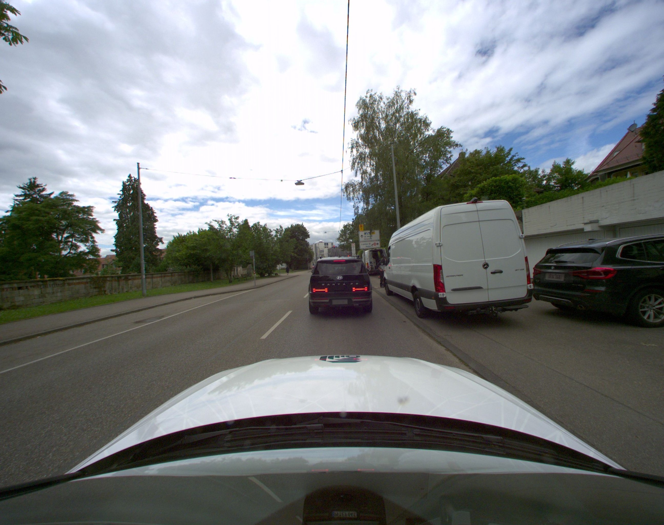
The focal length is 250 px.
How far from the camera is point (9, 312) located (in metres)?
10.4

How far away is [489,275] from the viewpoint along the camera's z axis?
5009 millimetres

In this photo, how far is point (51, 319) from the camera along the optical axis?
9157mm

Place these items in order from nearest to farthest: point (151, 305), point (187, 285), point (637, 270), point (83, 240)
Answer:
point (637, 270)
point (151, 305)
point (187, 285)
point (83, 240)

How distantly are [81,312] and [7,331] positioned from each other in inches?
115

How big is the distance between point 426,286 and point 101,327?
980 cm

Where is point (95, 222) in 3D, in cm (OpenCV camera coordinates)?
(-4201, -661, 4330)

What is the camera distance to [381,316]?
684 cm

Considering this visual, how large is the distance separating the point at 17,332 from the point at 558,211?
19391 mm

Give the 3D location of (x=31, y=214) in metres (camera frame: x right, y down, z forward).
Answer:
(-43.22, -6.50, 35.19)

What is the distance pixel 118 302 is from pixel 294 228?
4871 cm

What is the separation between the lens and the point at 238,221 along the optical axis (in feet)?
78.1

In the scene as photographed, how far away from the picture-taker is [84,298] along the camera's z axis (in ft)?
48.7

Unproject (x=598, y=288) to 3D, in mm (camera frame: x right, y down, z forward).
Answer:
(4808, 495, 4562)

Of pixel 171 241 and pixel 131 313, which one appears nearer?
pixel 131 313

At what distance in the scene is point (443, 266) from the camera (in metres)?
5.09

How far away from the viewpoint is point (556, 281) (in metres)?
5.30

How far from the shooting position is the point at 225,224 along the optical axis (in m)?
24.4

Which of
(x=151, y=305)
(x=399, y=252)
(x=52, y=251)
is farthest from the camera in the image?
(x=52, y=251)

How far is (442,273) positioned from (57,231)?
56322 mm

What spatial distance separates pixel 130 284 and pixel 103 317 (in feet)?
37.4

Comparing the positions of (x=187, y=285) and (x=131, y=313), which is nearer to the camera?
(x=131, y=313)

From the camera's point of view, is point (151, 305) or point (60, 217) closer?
point (151, 305)
